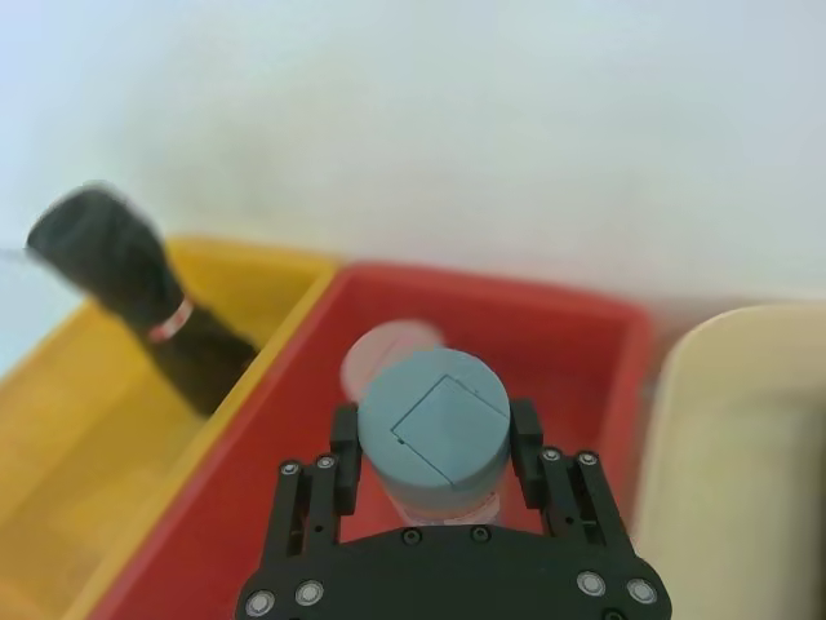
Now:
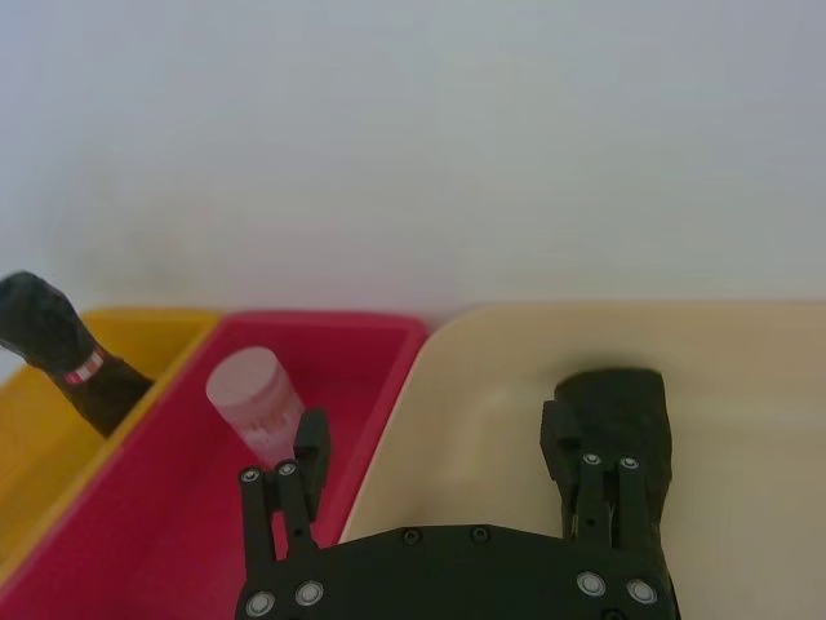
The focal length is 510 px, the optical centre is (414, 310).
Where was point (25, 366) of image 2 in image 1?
[89, 304]
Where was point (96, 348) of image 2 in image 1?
[184, 295]
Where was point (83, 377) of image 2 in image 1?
[168, 333]
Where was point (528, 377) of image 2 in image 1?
[785, 403]
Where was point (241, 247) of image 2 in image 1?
[390, 177]
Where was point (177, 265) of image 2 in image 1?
[288, 192]
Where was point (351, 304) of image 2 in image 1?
[532, 271]
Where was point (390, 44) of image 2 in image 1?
out of view
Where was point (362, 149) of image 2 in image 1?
[667, 35]
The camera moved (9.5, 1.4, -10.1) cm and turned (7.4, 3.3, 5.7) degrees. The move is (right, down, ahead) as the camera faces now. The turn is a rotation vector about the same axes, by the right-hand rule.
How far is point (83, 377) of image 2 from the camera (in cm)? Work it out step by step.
Same point in image 1: (168, 333)
Lens distortion: small
Corrected for the turn = (168, 333) rotated by (-7.4, -3.3, -5.7) degrees = (133, 429)
Parallax in y = 429 - 377 = 52 px
Pixels from centre = 429 - 310 = 119 px
Depth = (focal length * move down - pixels from centre * move ahead) / parallax = (510 * 1.4 - 119 * (-10.1)) / 52 = (714 - (-1201.9)) / 52 = 1915.9 / 52 = 36.8 cm
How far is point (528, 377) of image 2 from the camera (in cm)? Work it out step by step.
Same point in image 1: (785, 403)
Lens distortion: small
Corrected for the turn = (785, 403) rotated by (-7.4, -3.3, -5.7) degrees = (761, 432)
Parallax in x = 761 - 528 = 233 px
Pixels from centre = 761 - 414 = 347 px
Depth = (focal length * move right - pixels from centre * move ahead) / parallax = (510 * 9.5 - 347 * (-10.1)) / 233 = (4845 - (-3504.7)) / 233 = 8349.7 / 233 = 35.8 cm
